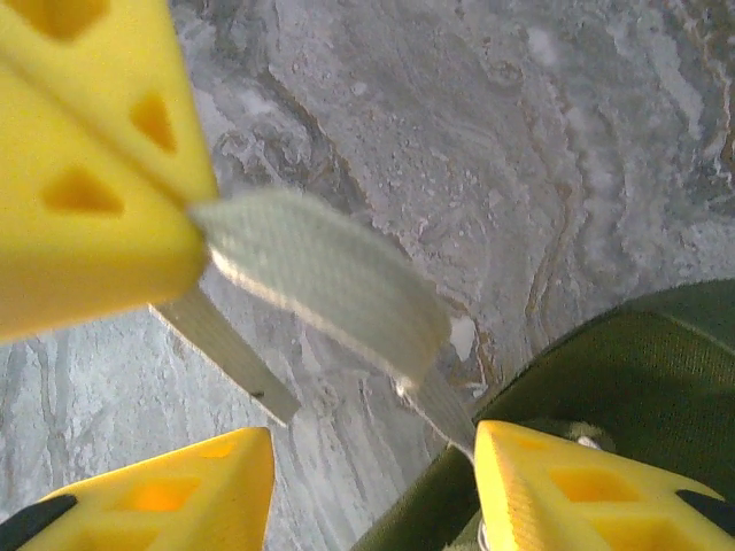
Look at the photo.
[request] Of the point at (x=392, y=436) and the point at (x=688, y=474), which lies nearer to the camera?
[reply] The point at (x=688, y=474)
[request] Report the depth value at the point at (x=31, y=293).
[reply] 4.3 cm
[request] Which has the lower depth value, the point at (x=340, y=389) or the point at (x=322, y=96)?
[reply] The point at (x=340, y=389)
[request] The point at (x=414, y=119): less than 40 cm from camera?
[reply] Yep
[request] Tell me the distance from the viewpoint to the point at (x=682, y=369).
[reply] 15.3 cm
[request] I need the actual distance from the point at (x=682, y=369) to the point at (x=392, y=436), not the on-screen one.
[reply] 12.1 cm
